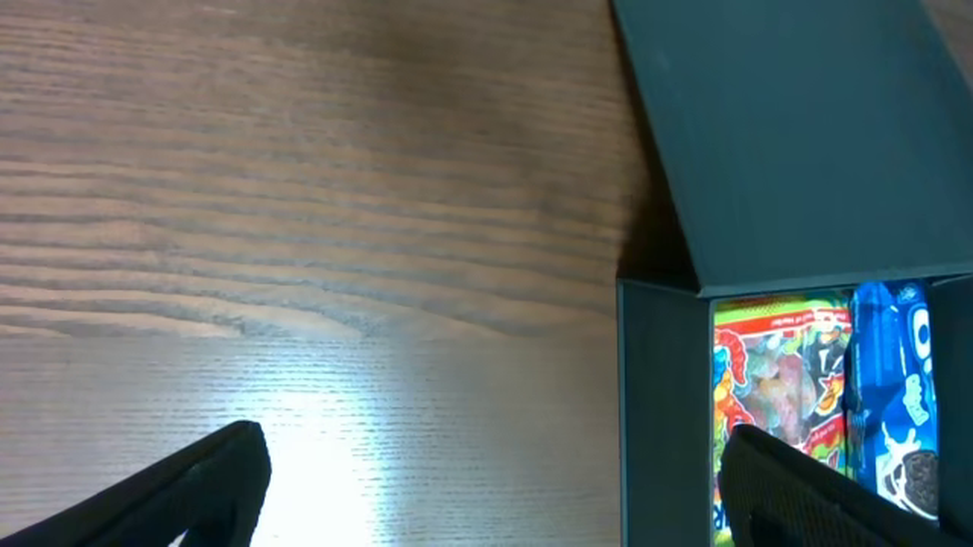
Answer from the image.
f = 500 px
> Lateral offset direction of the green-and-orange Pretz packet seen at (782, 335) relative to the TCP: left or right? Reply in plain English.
My answer: right.
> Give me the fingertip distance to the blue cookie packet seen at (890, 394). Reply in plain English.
My estimate: 297 millimetres.
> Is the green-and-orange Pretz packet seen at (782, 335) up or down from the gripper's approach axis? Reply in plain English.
The gripper should go down.
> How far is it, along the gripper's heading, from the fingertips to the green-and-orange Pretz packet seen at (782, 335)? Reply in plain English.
160 millimetres forward.
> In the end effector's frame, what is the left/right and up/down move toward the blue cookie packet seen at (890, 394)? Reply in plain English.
Move 229 millimetres right and 113 millimetres down.
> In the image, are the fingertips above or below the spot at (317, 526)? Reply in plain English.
The fingertips appear above the spot at (317, 526) in the image.
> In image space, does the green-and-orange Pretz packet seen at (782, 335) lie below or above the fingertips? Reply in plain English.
In the image, the green-and-orange Pretz packet seen at (782, 335) is above the fingertips.
